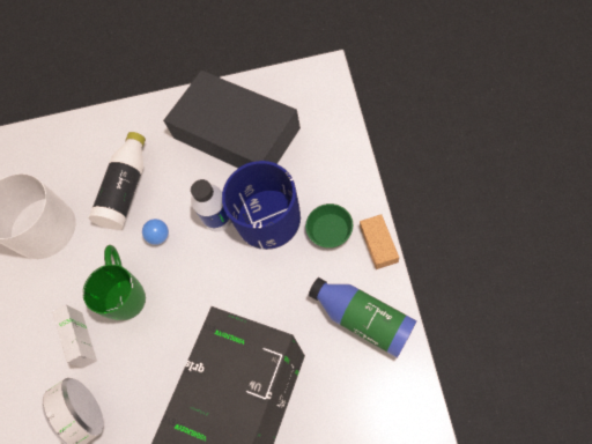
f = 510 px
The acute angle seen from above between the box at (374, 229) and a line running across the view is 74 deg.
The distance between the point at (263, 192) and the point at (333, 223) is 12.2 cm.
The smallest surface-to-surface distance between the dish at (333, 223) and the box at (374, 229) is 0.9 cm.
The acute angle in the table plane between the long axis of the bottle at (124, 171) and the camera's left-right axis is 79 deg.
